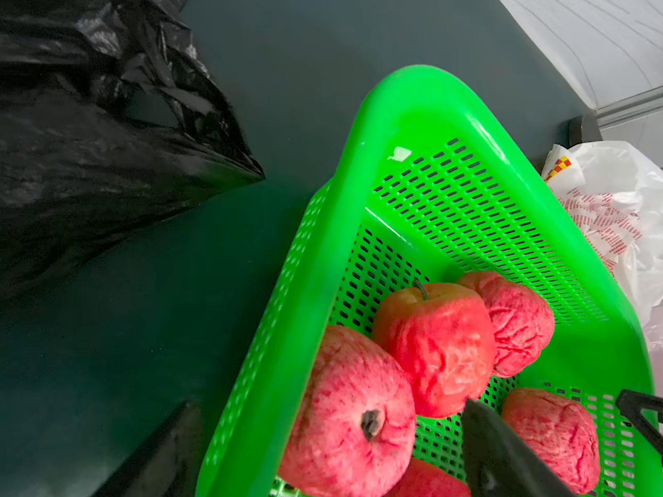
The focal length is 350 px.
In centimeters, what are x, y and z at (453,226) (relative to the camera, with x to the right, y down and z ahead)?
(8.6, -1.5, 24.2)

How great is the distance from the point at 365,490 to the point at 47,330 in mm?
142

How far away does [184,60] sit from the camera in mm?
126

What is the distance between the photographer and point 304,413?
14.2cm

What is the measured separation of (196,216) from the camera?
18.2 cm

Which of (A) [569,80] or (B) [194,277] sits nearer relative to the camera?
(B) [194,277]

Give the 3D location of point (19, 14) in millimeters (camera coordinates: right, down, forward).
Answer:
(-92, -65, 100)

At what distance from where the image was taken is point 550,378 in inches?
13.75

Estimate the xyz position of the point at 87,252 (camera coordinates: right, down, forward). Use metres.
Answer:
(-0.096, 0.001, 0.139)

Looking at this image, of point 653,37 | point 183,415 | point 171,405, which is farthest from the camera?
point 653,37

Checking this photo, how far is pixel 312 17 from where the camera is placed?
24.5 cm

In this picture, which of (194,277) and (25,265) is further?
(194,277)

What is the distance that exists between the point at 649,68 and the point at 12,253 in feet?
2.78

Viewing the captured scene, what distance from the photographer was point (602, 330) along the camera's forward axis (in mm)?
318

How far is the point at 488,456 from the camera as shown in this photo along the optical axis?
8.3 cm

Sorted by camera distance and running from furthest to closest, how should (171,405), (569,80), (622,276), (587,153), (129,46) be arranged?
(569,80) → (587,153) → (622,276) → (171,405) → (129,46)

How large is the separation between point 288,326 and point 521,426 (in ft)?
0.83

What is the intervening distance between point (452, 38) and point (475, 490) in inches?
15.66

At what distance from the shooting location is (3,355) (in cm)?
13.4

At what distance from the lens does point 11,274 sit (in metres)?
0.12

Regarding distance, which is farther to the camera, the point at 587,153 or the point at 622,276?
the point at 587,153

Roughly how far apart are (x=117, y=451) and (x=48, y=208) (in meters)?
0.10

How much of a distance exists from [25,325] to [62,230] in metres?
0.05
